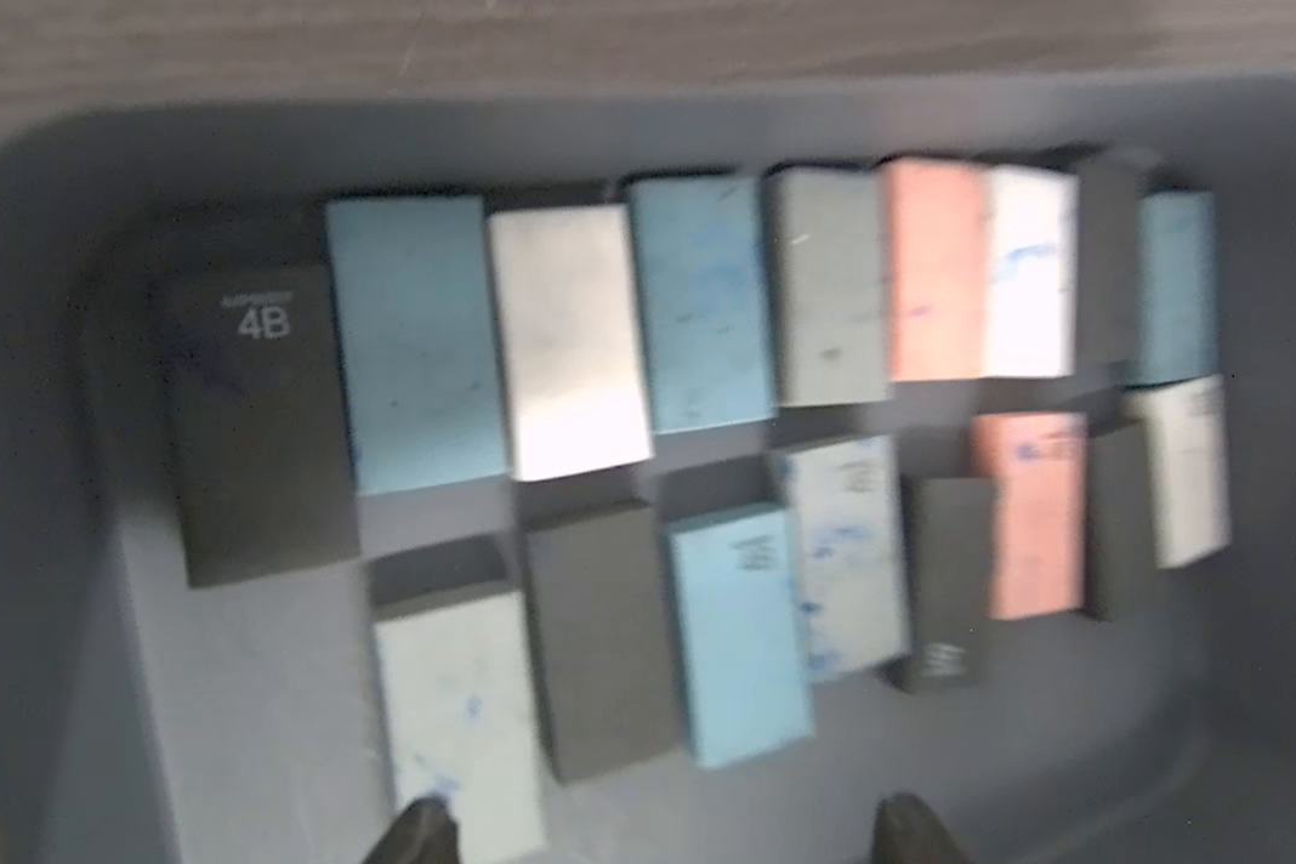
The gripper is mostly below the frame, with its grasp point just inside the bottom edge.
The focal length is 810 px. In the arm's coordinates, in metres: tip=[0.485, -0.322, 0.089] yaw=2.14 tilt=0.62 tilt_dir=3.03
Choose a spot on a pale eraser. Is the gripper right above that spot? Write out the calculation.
Pale eraser: at (461, 710)
Going straight down, the gripper lands at: (518, 687)
Gap right in the image ~ -0.011 m
Gap up in the image ~ -0.002 m
Image right, in the arm's axes = (cos(yaw), sin(yaw)) = (cos(2.14), sin(2.14)) = (-0.539, 0.842)
Image up, in the arm's axes = (-sin(yaw), cos(yaw)) = (-0.842, -0.539)
Move = gap right * image right + gap up * image up = -0.011 * (-0.539, 0.842) + (-0.002) * (-0.842, -0.539) = (0.008, -0.008) m
Target = tip + move = (0.485, -0.322) + (0.008, -0.008) = (0.493, -0.330) m
Length of the move = sqrt(0.008**2 + (-0.008)**2) = 0.011 m
Lined up (within 0.02 m)? 0.011 < 0.02, so yes
